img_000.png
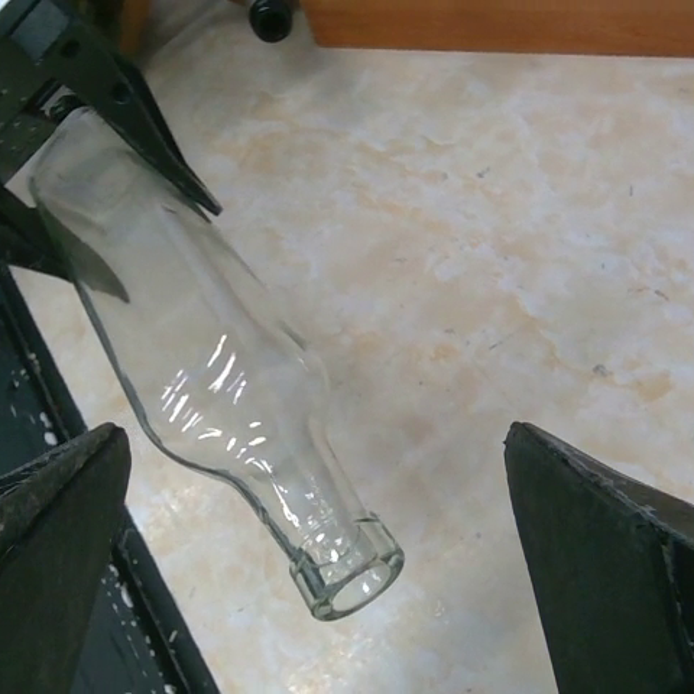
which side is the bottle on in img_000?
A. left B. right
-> A
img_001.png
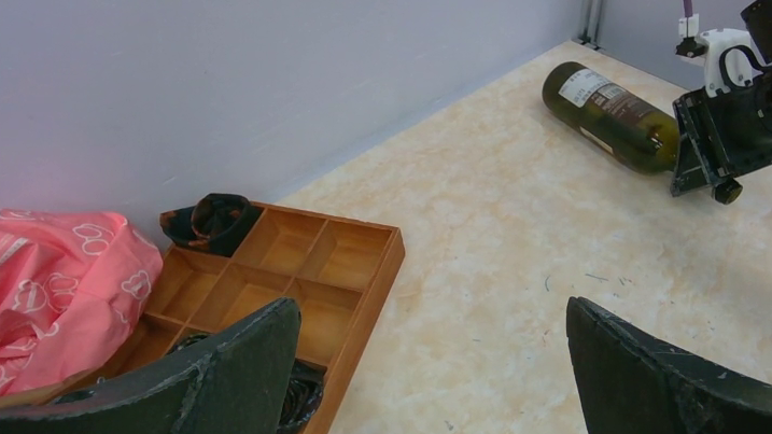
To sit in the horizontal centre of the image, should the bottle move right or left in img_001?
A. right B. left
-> B
